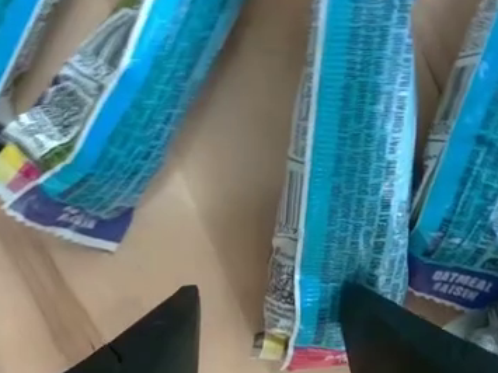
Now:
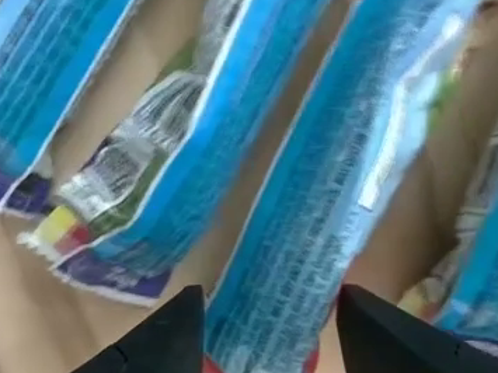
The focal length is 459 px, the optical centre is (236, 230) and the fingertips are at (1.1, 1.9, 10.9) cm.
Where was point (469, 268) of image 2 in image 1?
[432, 195]
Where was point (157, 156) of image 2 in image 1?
[100, 92]
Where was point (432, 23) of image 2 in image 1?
out of view
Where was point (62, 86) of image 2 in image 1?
[8, 28]
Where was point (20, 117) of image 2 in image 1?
out of view
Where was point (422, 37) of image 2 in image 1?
out of view
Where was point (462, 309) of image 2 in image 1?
[428, 237]
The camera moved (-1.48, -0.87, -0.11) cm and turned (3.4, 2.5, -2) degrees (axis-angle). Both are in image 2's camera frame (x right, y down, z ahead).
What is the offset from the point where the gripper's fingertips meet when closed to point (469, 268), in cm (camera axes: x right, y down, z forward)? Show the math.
In image 1: (432, 195)
Lens distortion: small
With the camera's turn undone = (432, 195) rotated by (-3.4, -2.5, 2) degrees = (409, 229)
Disparity in x = 409 - 469 = -60 px
Pixels from centre = 409 - 236 = 173 px
Depth = (focal length × move right - pixels from centre × move ahead) / disparity = (459 × (-1.48) - 173 × (-0.11)) / (-60) = (-679.32 - (-19.03)) / (-60) = -660.29 / (-60) = 11.0 cm
Right of the camera = (x - centre x) × depth / focal length = (469 - 236) × 11.0 / 459 = 5.6 cm
Down from the camera = (y - centre y) × depth / focal length = (268 - 230) × 11.0 / 459 = 0.9 cm
From the fingertips = (right, down, depth) - fingertips = (5.6, 0.9, 11.0) - (1.1, 1.9, 10.9) = (4.5, -1.0, 0.1) cm
Would closing now pinch that exact spot? maybe
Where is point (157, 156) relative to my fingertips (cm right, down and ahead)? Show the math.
In image 1: (100, 92)
Lens distortion: small
With the camera's turn undone = (100, 92) rotated by (-3.4, -2.5, 2) degrees = (85, 115)
Disparity in x = 85 - 157 = -72 px
Pixels from centre = 85 - 236 = -151 px
Depth = (focal length × move right - pixels from centre × move ahead) / disparity = (459 × (-1.48) - (-151) × (-0.11)) / (-72) = (-679.32 - 16.61) / (-72) = -695.93 / (-72) = 9.7 cm
Right of the camera = (x - centre x) × depth / focal length = (157 - 236) × 9.7 / 459 = -1.7 cm
Down from the camera = (y - centre y) × depth / focal length = (156 - 230) × 9.7 / 459 = -1.6 cm
From the fingertips = (right, down, depth) - fingertips = (-1.7, -1.6, 9.7) - (1.1, 1.9, 10.9) = (-2.8, -3.5, -1.2) cm
Would closing now pinch that exact spot? no
